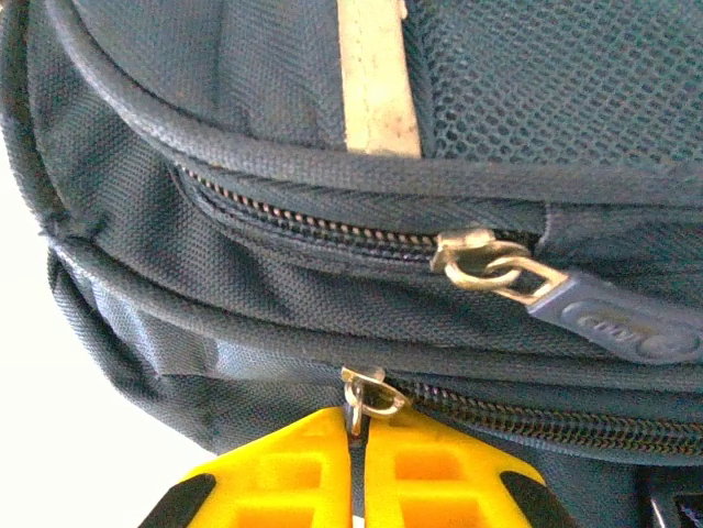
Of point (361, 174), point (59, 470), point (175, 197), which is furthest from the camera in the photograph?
point (59, 470)

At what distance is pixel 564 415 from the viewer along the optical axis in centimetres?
9.5

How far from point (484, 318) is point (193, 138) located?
0.067 metres

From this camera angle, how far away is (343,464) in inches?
2.61

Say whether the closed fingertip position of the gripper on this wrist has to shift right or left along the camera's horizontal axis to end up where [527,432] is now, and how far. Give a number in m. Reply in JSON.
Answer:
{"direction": "right", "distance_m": 0.037}

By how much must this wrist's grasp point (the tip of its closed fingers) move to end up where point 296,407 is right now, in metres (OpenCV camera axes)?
(-0.016, 0.003, 0.021)

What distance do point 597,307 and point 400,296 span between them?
1.46 inches

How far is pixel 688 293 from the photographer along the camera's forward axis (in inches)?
3.39

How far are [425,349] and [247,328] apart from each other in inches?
1.48

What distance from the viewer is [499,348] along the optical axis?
91 mm

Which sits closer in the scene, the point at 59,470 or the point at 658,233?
the point at 658,233

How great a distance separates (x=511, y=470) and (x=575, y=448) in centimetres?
4.1

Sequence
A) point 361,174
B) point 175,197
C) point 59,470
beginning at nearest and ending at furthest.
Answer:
point 361,174 < point 175,197 < point 59,470

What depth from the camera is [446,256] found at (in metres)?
0.080

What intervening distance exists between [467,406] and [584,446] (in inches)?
1.07

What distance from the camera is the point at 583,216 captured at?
7.9cm

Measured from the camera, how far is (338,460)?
0.067 meters

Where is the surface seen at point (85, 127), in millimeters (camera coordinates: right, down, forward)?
(-63, -32, 99)

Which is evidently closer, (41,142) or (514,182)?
(514,182)

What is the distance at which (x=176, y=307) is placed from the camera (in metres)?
0.091

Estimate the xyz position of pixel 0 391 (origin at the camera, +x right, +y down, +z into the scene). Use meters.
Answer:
(-0.224, 0.081, 0.269)

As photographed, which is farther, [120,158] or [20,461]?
[20,461]

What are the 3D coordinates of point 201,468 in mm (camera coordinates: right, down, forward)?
(-24, 32, 67)

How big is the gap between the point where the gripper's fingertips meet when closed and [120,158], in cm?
8.2

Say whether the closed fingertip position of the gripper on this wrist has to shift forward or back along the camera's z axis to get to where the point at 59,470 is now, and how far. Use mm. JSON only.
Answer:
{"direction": "forward", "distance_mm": 149}

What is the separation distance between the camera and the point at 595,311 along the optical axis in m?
0.079

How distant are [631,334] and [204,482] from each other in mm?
79
